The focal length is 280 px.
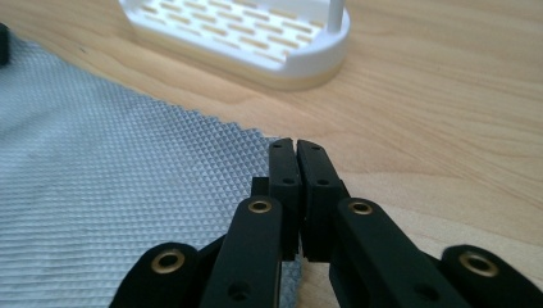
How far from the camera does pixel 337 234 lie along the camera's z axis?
0.07m

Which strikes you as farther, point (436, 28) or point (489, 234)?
point (436, 28)

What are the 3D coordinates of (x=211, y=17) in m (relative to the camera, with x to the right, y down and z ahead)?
(-0.041, -0.095, 0.193)

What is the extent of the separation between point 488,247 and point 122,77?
215mm

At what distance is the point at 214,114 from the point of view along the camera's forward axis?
0.16 meters

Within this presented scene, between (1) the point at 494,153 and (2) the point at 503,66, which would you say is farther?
(2) the point at 503,66

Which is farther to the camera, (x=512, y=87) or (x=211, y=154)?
(x=512, y=87)

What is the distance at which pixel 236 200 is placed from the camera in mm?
107

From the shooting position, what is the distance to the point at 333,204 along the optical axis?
7.7 cm

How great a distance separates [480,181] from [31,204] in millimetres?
208

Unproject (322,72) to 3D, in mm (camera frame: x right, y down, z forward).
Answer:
(29, -46, 157)

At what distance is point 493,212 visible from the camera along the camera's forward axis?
117 mm

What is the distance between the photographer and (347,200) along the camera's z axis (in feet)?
0.24

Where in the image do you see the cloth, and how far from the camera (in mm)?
(95, 159), 142 mm

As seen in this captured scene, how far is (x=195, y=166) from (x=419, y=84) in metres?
0.13

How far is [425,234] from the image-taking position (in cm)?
11.4

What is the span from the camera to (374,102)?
156 millimetres

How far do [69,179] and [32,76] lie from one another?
98mm
